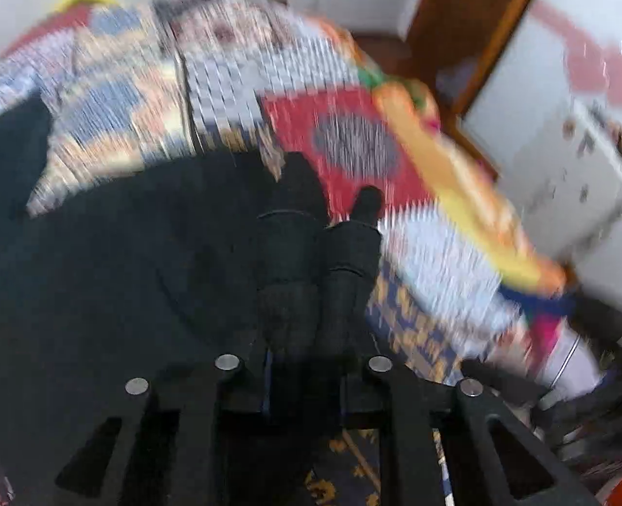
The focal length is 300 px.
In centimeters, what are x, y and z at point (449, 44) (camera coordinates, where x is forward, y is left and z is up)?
(153.3, -97.2, 141.2)

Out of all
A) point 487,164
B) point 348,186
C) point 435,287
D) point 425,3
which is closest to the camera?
point 435,287

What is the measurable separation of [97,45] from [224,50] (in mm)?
277

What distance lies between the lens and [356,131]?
0.350 m

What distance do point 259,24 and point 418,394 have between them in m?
0.538

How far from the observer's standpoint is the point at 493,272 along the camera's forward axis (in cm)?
28.4

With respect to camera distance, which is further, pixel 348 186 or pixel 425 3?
pixel 425 3

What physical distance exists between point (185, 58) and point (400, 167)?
31.3cm

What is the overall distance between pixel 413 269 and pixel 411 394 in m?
0.203

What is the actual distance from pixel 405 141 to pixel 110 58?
19.77 inches

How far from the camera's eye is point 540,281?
12.49 inches

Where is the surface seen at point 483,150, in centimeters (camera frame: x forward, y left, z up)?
(123.1, -84.9, 48.5)

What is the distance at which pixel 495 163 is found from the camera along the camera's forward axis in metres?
1.203

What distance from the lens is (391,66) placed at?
1.583m

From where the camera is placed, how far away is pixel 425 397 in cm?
6.8

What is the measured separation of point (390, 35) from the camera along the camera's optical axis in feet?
6.027

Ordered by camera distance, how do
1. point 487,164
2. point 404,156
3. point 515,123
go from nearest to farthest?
point 404,156 → point 515,123 → point 487,164

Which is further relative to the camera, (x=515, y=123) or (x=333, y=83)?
(x=515, y=123)

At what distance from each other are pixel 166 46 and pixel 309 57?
243 mm

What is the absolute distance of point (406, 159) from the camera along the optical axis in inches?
13.81

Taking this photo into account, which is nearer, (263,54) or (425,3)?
(263,54)

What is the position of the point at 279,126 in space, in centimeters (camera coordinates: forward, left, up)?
(32.4, 3.6, 14.6)

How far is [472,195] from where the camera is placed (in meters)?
0.349
